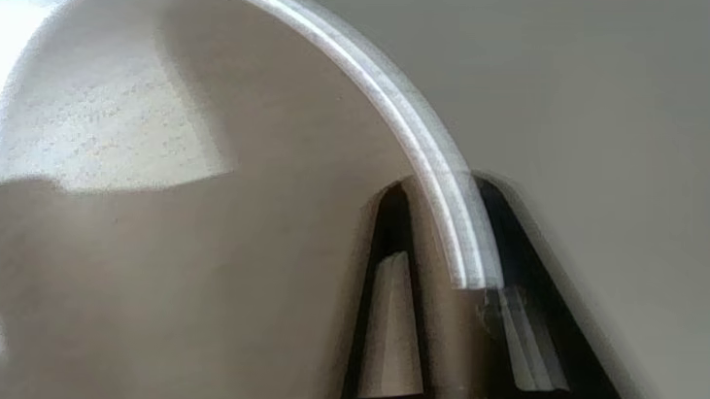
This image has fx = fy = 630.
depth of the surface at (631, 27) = 19.1 centimetres
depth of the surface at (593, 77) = 20.0 centimetres
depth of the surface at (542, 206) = 21.8 centimetres
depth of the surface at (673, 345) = 20.3 centimetres
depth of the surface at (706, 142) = 18.6 centimetres
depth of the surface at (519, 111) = 21.5 centimetres
